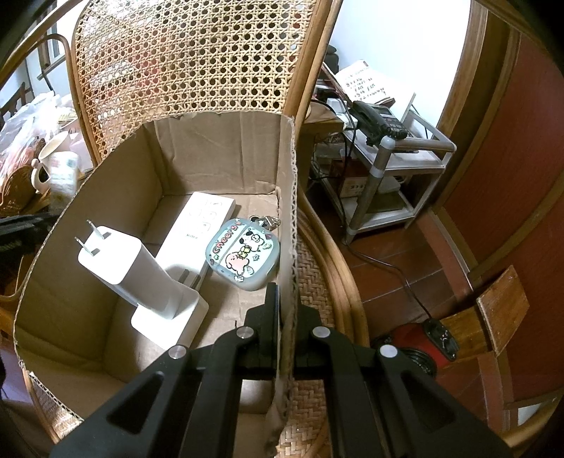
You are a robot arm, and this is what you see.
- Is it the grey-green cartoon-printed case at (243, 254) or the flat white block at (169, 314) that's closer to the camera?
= flat white block
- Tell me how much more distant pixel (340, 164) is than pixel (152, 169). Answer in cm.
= 51.6
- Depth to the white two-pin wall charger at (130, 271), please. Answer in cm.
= 9.1
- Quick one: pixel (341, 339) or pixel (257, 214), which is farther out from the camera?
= pixel (257, 214)
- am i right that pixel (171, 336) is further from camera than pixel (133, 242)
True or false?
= True.
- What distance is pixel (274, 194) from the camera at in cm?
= 25.3
